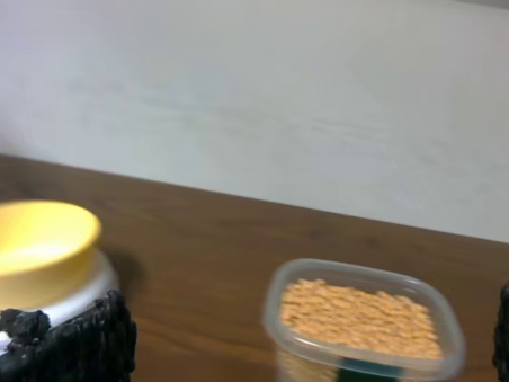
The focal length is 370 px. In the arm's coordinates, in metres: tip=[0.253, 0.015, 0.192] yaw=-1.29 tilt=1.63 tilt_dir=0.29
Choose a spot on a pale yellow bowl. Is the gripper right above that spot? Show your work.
Pale yellow bowl: pixel (21, 241)
Spot straight below the gripper: below the picture
Error right in the picture ≈ -0.252 m
Error up in the picture ≈ 0.224 m
Picture right, in the arm's axes = (cos(yaw), sin(yaw)) = (cos(-1.29), sin(-1.29)) = (0.277, -0.961)
Picture up, in the arm's axes = (-sin(yaw), cos(yaw)) = (0.961, 0.277)
Move = error right × picture right + error up × picture up = -0.252 × (0.277, -0.961) + 0.224 × (0.961, 0.277) = (0.145, 0.304) m
New position = tip + move = (0.253, 0.015) + (0.145, 0.304) = (0.398, 0.319) m
Distance to move = √(0.145² + 0.304²) = 0.337 m
Lined up (within 0.02 m)? 0.337 ≥ 0.02, so no
